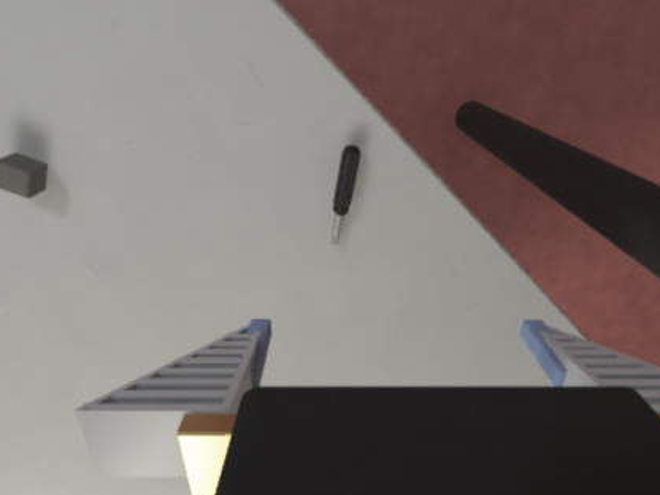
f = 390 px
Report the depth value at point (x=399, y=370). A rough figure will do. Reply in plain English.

About 0.46 metres.

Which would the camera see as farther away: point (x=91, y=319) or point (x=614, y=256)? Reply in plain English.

The farther one is point (x=614, y=256).

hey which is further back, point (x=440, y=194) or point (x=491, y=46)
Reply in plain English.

Farther: point (x=491, y=46)

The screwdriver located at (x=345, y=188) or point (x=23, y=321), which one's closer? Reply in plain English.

It looks like the screwdriver located at (x=345, y=188) is nearer.

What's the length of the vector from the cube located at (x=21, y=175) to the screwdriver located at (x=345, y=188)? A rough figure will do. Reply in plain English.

About 0.26 metres, straight-line.

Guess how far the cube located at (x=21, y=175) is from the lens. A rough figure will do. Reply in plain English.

About 0.33 metres from the camera.

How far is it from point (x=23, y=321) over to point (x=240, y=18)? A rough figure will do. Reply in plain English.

Roughly 0.38 metres.

